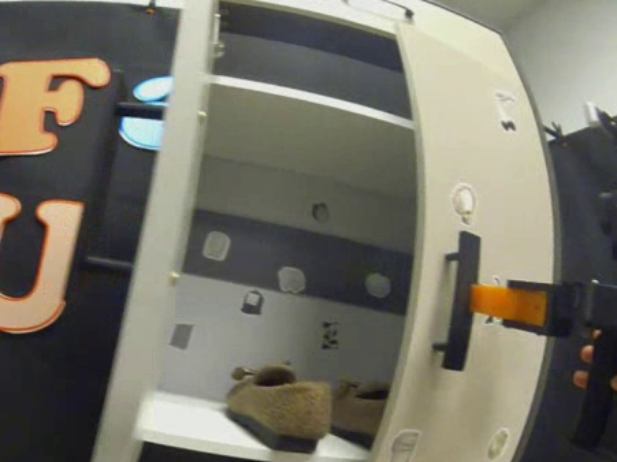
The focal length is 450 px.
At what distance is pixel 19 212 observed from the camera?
0.832 metres

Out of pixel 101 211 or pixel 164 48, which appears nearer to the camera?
pixel 101 211

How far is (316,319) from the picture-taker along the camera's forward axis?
2.699ft

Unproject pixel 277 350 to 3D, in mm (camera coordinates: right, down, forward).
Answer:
(-50, 246, 787)

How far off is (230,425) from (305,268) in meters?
0.369

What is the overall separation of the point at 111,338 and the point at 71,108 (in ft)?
2.151

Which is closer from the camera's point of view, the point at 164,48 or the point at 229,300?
the point at 229,300

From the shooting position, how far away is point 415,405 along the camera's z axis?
0.465 meters

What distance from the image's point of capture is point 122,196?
92.4 centimetres

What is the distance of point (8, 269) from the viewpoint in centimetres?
80.2

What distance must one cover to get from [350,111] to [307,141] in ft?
0.436

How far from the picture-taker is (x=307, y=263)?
83.5 centimetres

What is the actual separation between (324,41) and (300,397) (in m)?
0.614

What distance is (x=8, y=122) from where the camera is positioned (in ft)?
2.905

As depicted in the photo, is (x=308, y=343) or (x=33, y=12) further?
(x=33, y=12)

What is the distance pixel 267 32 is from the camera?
2.239 ft

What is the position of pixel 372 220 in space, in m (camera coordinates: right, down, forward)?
(0.135, -0.026, 0.899)

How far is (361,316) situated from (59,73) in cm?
98.7

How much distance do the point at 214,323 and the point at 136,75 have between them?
2.475 feet

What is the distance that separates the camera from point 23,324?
787 millimetres

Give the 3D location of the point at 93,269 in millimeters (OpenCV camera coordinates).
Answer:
(-459, 92, 853)
